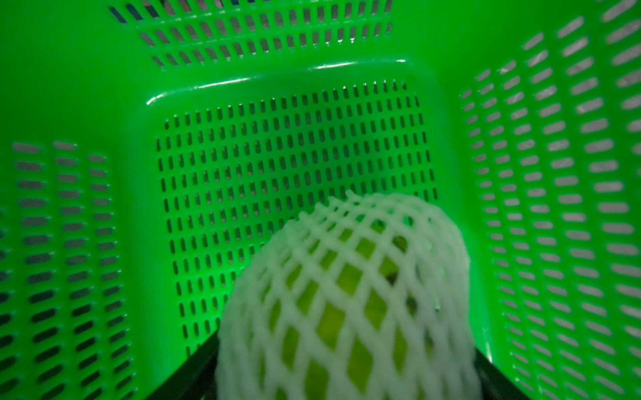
How far is it from point 151,285 over to point 539,180 (mm)? Roughly is fine. Format: JSON
Answer: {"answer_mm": 210}
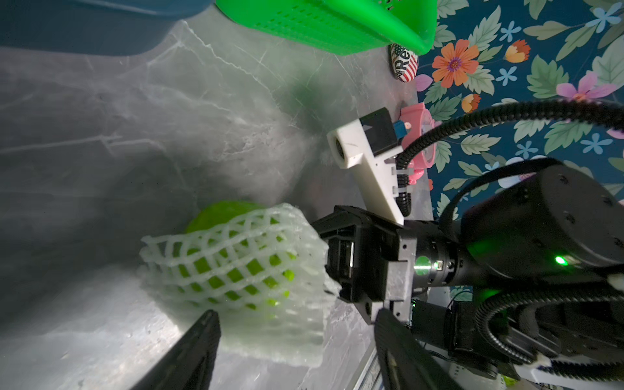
How far is it from point 53,202 over to point 502,134 (mm)? Roughly is fine. Format: JSON
Answer: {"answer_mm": 707}
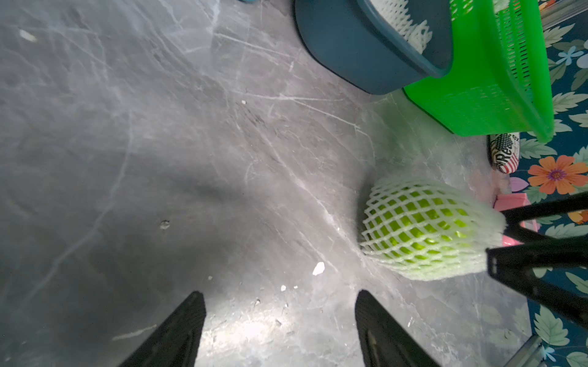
How far is it from point 439,234 over to point 373,89 (mm)? Roughly is fine. Format: JSON
Answer: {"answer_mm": 146}
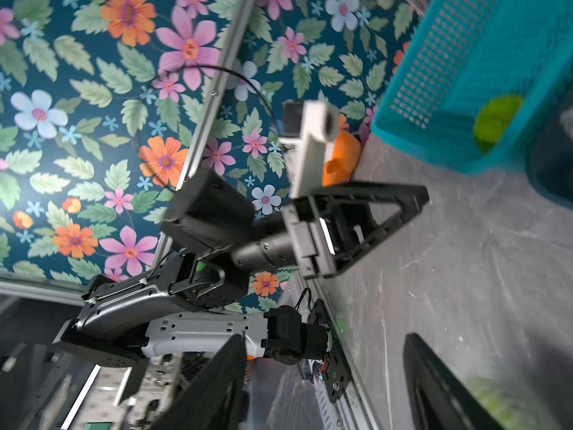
How far is it from point 105,267 over to point 421,45 (mm)? Roughly is fine. Format: JSON
Answer: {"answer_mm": 893}
